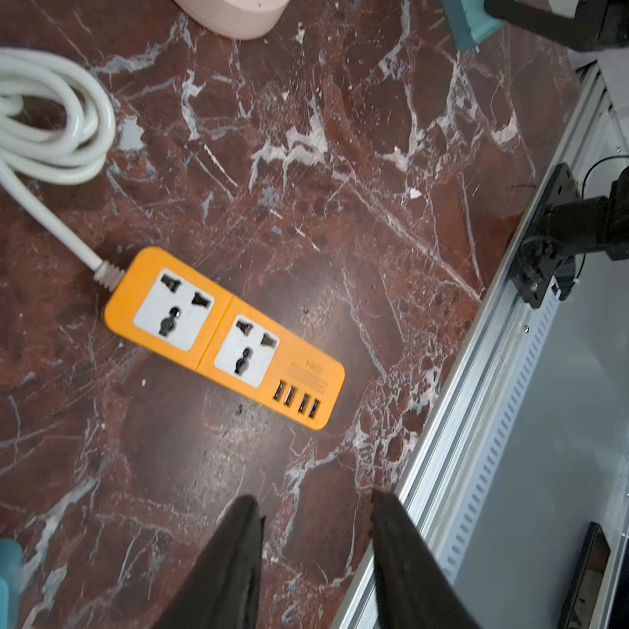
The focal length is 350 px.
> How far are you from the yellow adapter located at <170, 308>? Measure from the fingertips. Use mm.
143 mm
